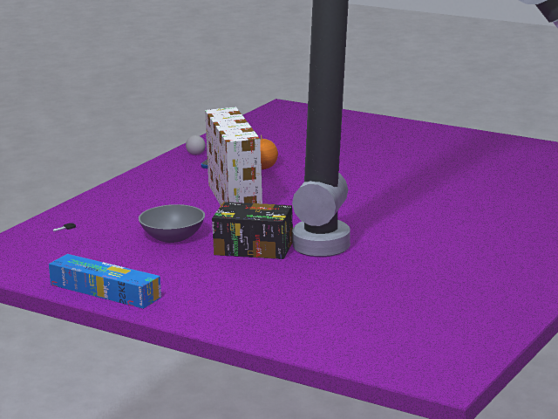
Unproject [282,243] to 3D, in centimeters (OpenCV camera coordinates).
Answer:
(0.5, 5.6, 236.8)

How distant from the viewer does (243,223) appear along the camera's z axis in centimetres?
237.0

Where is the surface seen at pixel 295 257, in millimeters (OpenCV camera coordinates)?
(27, 80, 2387)

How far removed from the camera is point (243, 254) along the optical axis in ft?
7.844

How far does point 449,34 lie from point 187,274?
4765 millimetres

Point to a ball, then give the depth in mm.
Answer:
[195,145], 2869 mm

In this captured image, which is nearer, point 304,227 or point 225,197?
point 304,227

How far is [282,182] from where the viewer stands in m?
2.726

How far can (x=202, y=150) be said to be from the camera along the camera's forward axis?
9.455ft

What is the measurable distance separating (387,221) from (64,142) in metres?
3.164

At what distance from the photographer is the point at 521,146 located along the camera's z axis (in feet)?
9.470

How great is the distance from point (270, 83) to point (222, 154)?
3.684 m

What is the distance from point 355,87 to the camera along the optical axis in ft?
19.989

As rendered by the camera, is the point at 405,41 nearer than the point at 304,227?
No

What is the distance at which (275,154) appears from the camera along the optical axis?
9.126ft

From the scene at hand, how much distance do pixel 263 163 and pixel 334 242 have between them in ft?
1.446

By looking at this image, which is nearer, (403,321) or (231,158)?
(403,321)

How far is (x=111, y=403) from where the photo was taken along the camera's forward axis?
3.554m
